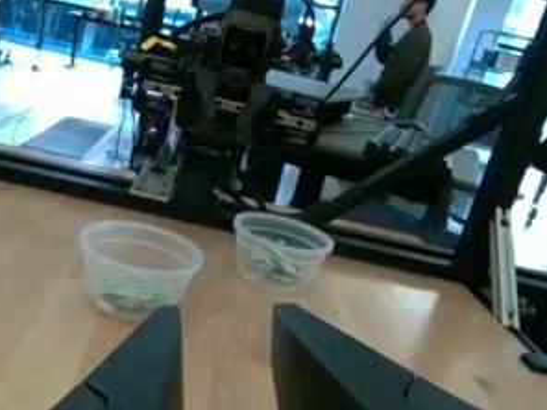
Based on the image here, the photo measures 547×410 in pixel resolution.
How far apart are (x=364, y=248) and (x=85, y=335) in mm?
440

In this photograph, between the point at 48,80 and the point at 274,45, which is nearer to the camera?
the point at 274,45

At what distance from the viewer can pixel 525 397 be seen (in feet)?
1.779

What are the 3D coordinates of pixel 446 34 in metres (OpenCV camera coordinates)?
(1.299, -1.319, 4.950)

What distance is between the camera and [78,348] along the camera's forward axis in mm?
416

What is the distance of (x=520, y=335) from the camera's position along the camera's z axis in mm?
683

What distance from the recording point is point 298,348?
9.0 centimetres

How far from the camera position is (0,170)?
0.719 m

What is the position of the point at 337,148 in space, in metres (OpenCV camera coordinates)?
(0.119, -0.111, 1.225)

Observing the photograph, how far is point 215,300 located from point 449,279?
1.217 ft

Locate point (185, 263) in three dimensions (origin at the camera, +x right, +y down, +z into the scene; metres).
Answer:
(-0.078, 0.051, 0.520)

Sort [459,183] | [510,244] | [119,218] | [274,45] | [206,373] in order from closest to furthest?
[206,373], [274,45], [119,218], [510,244], [459,183]

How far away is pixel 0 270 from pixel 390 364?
0.488 m

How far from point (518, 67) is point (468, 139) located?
4.32 inches

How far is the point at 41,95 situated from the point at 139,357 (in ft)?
17.048

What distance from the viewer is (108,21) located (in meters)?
4.637

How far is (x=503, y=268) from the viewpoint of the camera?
744 millimetres

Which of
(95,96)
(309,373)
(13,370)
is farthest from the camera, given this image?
(95,96)

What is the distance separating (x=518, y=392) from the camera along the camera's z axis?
0.551 m

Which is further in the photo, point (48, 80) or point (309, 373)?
point (48, 80)

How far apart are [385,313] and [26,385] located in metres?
0.394

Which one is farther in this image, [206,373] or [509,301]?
[509,301]

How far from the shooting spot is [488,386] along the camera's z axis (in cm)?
54.8
